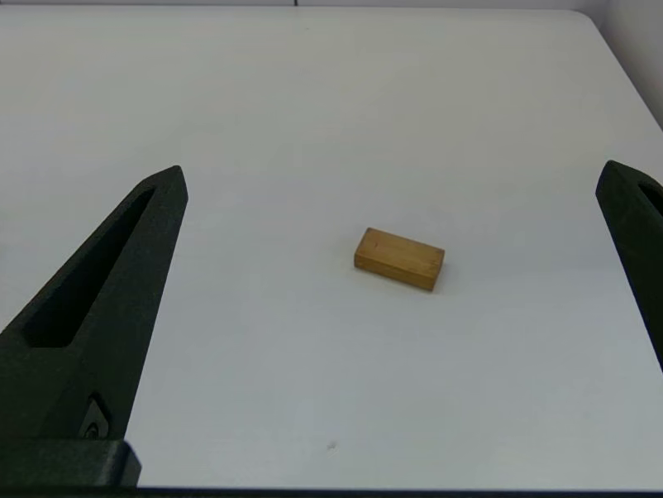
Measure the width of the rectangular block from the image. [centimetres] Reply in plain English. 3.0 centimetres wide.
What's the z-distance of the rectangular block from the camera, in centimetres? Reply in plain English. The rectangular block sits about 35.5 centimetres away.
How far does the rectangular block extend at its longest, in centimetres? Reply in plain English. I'd put the rectangular block at 5.7 centimetres.
